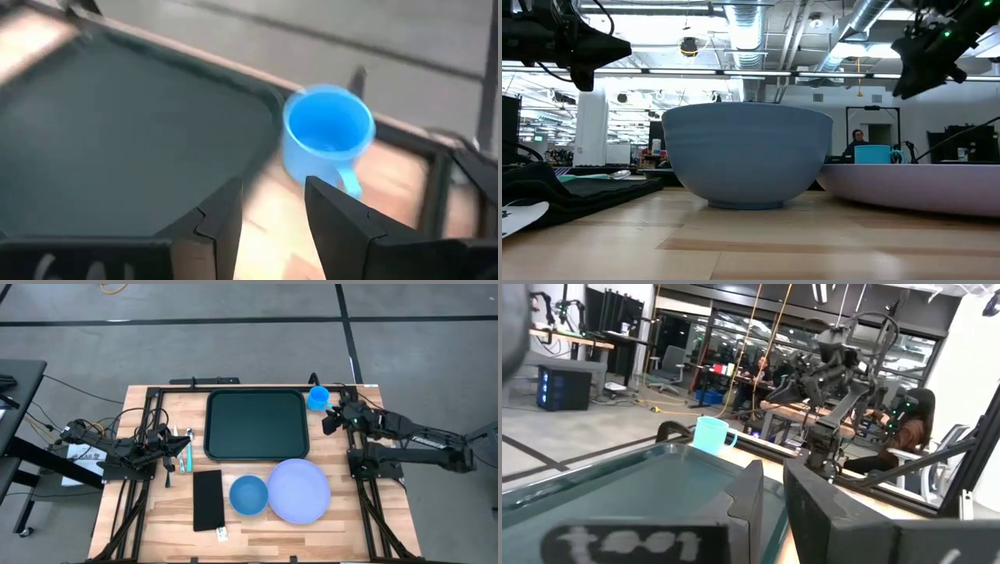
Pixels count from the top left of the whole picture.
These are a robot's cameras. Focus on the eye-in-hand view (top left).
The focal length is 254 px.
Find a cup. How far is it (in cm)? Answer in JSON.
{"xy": [327, 132], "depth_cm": 31.7}
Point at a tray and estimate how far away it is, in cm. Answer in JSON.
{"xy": [117, 132], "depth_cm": 36.0}
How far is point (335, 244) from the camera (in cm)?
7.6
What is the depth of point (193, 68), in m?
0.412
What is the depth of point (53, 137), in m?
0.360
